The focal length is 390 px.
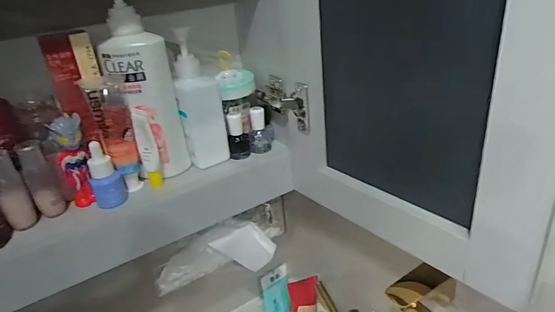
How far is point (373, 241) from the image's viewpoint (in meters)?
0.705

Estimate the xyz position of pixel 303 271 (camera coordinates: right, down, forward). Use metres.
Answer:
(0.050, 0.225, 0.764)

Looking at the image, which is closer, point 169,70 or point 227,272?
point 169,70

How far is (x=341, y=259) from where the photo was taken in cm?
70.4

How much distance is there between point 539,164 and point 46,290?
1.553 feet

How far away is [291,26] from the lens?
44.0cm

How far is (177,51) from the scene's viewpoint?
47.2 cm

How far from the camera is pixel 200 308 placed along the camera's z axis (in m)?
0.705

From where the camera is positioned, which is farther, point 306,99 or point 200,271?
point 200,271

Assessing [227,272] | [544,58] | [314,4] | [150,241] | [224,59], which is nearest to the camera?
[544,58]

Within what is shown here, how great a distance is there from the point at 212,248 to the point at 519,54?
0.425 metres

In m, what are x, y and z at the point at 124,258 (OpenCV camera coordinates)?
(-0.177, 0.118, 0.451)

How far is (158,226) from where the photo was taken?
1.504 feet

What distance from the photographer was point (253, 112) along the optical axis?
1.675ft

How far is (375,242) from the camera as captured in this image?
0.705 meters

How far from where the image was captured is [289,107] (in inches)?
19.66

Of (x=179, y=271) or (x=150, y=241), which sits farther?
(x=179, y=271)

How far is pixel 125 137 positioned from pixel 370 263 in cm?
48.0

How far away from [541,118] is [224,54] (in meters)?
0.372

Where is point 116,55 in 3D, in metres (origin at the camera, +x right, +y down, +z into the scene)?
(-0.172, -0.107, 0.419)

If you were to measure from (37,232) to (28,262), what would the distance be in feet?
0.102

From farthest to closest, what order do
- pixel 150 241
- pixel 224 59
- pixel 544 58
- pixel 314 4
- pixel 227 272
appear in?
pixel 227 272 > pixel 224 59 > pixel 150 241 > pixel 314 4 > pixel 544 58

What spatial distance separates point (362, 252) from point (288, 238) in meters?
0.140
